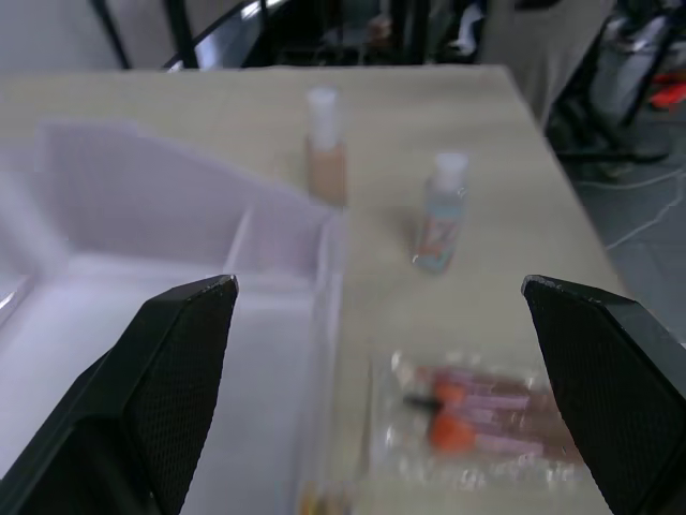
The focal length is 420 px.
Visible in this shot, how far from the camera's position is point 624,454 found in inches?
2.55

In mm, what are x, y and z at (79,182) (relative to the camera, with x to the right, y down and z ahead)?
(-170, -47, 270)

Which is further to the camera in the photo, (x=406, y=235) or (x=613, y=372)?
(x=406, y=235)

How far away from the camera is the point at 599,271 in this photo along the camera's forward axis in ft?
1.12

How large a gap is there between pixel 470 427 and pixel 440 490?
0.134 ft

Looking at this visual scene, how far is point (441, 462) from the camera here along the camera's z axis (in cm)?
24.5

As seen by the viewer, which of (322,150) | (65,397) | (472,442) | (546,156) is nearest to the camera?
(65,397)

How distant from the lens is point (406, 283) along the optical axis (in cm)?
34.2

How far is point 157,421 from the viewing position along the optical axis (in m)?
0.06

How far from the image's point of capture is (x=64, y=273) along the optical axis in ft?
0.98

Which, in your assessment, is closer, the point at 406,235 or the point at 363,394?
the point at 363,394

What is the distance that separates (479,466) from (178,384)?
22.7 centimetres

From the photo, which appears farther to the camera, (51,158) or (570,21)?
(570,21)

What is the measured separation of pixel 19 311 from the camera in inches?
11.48

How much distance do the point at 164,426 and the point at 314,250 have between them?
236mm

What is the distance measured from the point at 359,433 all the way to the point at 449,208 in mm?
159

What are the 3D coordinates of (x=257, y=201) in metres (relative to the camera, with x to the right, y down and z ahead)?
(-0.055, -0.035, 0.271)

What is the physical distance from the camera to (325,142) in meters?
0.34

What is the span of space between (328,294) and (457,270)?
13.5 cm

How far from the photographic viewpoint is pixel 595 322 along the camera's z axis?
0.07 meters

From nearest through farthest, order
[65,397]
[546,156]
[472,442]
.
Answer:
[65,397]
[472,442]
[546,156]

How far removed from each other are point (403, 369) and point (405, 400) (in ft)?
0.07

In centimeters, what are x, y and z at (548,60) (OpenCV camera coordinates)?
(48.1, -45.6, 97.9)
